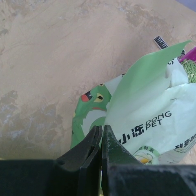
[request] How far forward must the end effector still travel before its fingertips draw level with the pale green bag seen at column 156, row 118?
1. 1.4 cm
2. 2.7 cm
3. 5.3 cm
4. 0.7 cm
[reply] 2
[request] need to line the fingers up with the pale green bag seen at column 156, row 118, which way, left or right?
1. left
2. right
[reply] 2
